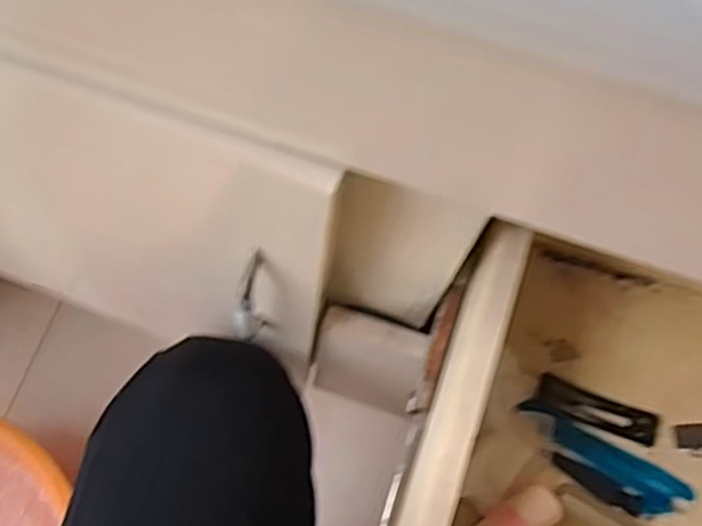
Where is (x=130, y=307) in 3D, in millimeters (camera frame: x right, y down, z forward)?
(-291, 58, 962)

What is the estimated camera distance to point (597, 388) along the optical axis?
0.412 m

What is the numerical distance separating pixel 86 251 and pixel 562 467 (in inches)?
26.93

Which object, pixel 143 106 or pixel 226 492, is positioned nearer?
pixel 226 492

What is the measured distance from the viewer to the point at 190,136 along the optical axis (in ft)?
3.025

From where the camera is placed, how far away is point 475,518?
1.230 feet

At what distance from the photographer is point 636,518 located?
0.387 m

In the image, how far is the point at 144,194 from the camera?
0.922 metres

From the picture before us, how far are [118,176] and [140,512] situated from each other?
0.529 m

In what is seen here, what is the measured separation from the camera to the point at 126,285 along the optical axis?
95.0 centimetres

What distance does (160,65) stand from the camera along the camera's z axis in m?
0.847

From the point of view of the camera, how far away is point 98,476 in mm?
451

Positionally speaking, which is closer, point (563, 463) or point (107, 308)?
point (563, 463)

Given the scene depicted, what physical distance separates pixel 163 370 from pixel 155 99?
48.0cm

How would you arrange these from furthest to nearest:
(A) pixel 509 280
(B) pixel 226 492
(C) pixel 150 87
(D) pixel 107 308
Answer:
(D) pixel 107 308 > (C) pixel 150 87 > (B) pixel 226 492 > (A) pixel 509 280

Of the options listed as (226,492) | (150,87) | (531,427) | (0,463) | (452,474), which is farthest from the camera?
(150,87)

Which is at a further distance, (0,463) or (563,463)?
(0,463)

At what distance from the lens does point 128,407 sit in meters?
0.469

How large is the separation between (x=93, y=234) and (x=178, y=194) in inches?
4.65

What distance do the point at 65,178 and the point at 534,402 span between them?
25.24 inches

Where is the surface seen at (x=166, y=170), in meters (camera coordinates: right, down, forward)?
(-0.230, -0.113, 0.920)

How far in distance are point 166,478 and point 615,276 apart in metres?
0.298

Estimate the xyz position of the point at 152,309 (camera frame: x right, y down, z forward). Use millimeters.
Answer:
(-267, 63, 980)
